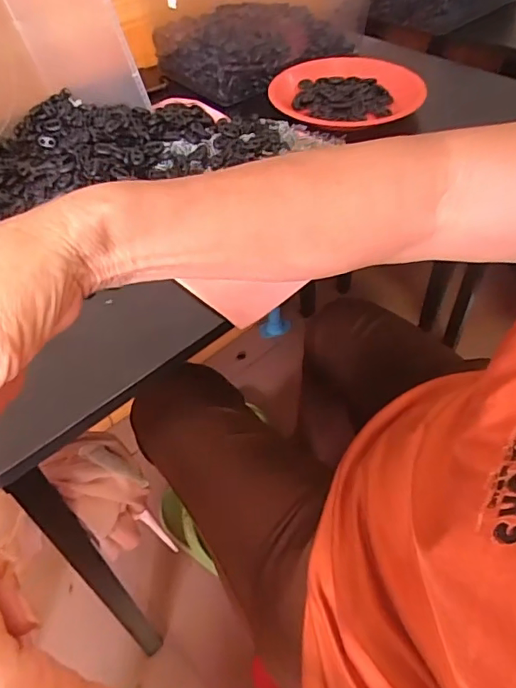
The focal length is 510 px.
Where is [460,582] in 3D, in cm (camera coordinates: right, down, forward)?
(9.3, 10.8, 24.4)

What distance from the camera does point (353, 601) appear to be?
0.357 m

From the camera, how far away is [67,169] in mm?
544

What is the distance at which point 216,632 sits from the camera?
982 mm

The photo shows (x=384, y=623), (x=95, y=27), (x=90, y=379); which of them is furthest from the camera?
(x=95, y=27)

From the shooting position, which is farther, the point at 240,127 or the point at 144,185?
the point at 240,127

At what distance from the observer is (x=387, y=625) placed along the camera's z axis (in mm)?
336

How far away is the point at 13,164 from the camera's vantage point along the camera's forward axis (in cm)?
56.4

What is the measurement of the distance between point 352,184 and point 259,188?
0.174 ft

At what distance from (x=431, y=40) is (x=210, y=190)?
2.626 feet

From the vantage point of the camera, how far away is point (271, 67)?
680mm

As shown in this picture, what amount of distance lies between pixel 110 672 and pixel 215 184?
3.025ft

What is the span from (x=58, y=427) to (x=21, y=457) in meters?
0.029

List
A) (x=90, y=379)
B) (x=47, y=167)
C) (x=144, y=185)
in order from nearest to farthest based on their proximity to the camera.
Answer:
1. (x=144, y=185)
2. (x=90, y=379)
3. (x=47, y=167)

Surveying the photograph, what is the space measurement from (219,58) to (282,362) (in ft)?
2.467

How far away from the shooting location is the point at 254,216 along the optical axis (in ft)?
0.839

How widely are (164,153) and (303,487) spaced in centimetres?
38.7

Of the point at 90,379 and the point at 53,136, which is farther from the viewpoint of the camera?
the point at 53,136

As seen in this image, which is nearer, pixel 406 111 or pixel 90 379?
pixel 90 379

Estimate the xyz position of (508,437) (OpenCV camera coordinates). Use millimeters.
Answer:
(132, 49, 276)

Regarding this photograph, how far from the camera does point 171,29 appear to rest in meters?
0.683

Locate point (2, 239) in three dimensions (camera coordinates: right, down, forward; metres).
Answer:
(-0.099, -0.041, 0.197)

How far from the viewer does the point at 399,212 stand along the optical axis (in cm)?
29.0
